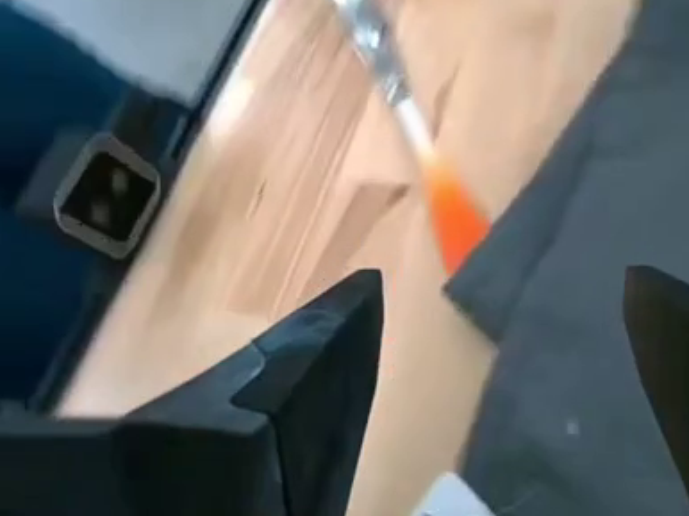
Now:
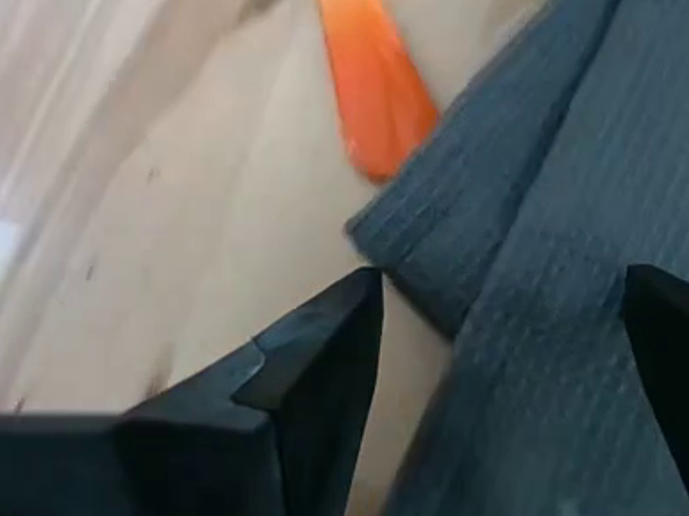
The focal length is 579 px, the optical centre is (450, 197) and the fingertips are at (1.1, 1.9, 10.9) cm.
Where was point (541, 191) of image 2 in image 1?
[548, 260]
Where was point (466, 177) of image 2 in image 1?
[504, 262]
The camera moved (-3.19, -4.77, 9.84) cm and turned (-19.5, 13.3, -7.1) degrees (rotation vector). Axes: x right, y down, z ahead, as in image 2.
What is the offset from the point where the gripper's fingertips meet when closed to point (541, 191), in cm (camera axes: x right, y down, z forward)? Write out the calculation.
Same point in image 1: (548, 260)
Lens distortion: small
Corrected for the turn = (548, 260) rotated by (19.5, -13.3, 7.1) degrees = (416, 64)
Shift in y = 64 - 191 = -127 px
Pixels from centre = 64 - 197 = -133 px
Depth = (focal length * move down - pixels from centre * move ahead) / shift = (579 * (-4.77) - (-133) * 9.84) / (-127) = (-2761.83 - (-1308.72)) / (-127) = -1453.11 / (-127) = 11.4 cm
Right of the camera = (x - centre x) * depth / focal length = (541 - 450) * 11.4 / 579 = 1.8 cm
Down from the camera = (y - centre y) * depth / focal length = (191 - 197) * 11.4 / 579 = -0.1 cm
From the fingertips = (right, down, depth) - fingertips = (1.8, -0.1, 11.4) - (1.1, 1.9, 10.9) = (0.7, -2.0, 0.5) cm
Would the fingertips close on that exact spot? maybe
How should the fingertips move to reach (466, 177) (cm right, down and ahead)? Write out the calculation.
Same point in image 1: (504, 262)
Lens distortion: small
Corrected for the turn = (504, 262) rotated by (19.5, -13.3, 7.1) degrees = (372, 59)
Shift in y = 59 - 177 = -118 px
Pixels from centre = 59 - 197 = -138 px
Depth = (focal length * move down - pixels from centre * move ahead) / shift = (579 * (-4.77) - (-138) * 9.84) / (-118) = (-2761.83 - (-1357.92)) / (-118) = -1403.91 / (-118) = 11.9 cm
Right of the camera = (x - centre x) * depth / focal length = (466 - 450) * 11.9 / 579 = 0.3 cm
Down from the camera = (y - centre y) * depth / focal length = (177 - 197) * 11.9 / 579 = -0.4 cm
From the fingertips = (right, down, depth) - fingertips = (0.3, -0.4, 11.9) - (1.1, 1.9, 10.9) = (-0.8, -2.3, 1.0) cm
Would the fingertips close on that exact spot? no
